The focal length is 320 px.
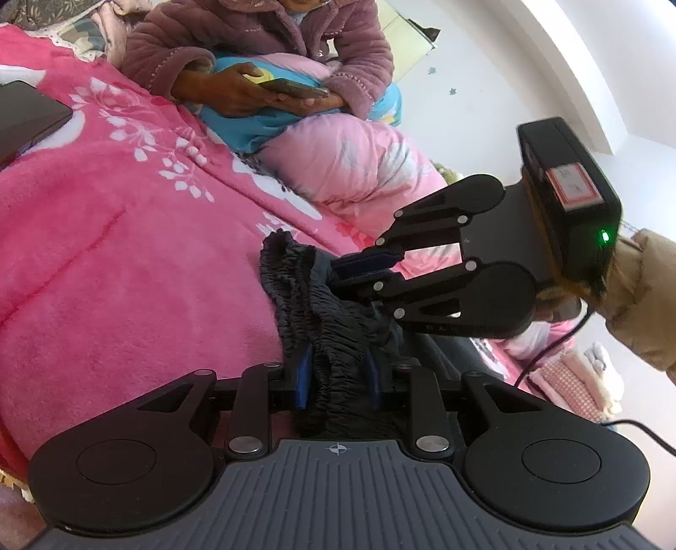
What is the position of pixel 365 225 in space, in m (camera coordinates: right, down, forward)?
(0.048, -0.100, 0.586)

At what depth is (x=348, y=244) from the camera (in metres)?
0.50

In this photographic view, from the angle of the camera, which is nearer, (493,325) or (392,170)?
(493,325)

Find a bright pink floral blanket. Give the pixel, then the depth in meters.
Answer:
(126, 253), 0.125 meters

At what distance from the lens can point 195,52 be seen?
0.36 m

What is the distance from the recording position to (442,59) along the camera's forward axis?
6.868 feet

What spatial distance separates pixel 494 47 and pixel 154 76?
290.6cm

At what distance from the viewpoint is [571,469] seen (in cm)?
4.4

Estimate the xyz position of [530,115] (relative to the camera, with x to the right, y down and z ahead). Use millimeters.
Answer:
(1829, -1568, 2355)

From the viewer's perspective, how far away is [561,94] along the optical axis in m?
2.08

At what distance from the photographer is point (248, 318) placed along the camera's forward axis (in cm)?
16.5

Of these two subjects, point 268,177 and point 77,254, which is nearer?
point 77,254

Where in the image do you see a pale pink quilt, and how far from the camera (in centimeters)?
(350,156), 49.0 centimeters

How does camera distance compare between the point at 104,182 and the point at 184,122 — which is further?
the point at 184,122

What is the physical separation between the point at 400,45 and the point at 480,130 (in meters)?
1.14

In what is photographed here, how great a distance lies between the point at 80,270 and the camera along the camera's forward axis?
0.10 meters

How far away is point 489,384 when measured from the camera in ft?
0.28

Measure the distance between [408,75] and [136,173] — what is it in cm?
263.6

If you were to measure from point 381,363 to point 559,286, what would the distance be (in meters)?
0.10
